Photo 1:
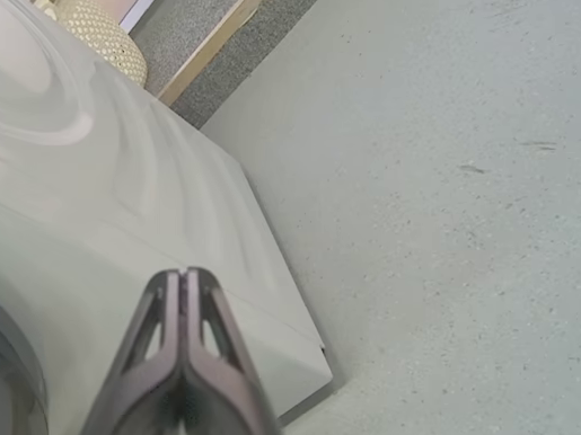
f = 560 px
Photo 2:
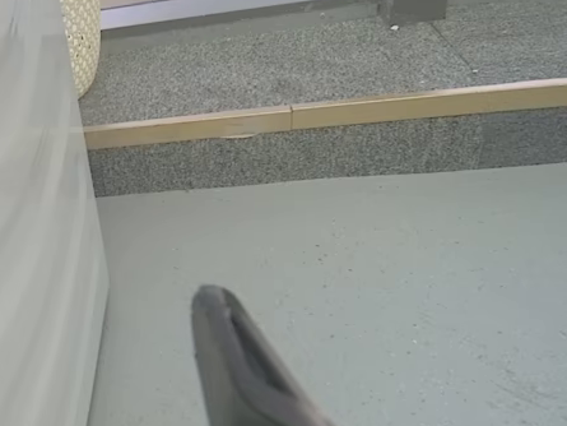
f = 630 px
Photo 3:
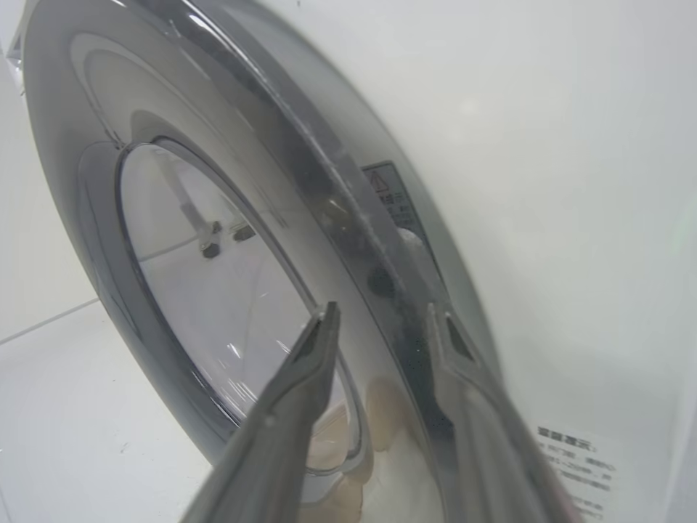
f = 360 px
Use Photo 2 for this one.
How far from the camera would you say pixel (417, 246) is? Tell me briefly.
86.7 centimeters.
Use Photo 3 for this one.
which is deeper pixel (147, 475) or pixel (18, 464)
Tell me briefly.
I think pixel (18, 464).
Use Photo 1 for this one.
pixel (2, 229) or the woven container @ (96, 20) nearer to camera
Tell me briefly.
That's pixel (2, 229).
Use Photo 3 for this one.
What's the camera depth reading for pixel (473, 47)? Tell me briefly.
Maybe 8.8 centimeters.
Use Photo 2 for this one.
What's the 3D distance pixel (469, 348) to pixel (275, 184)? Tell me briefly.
It's about 35.2 centimeters.
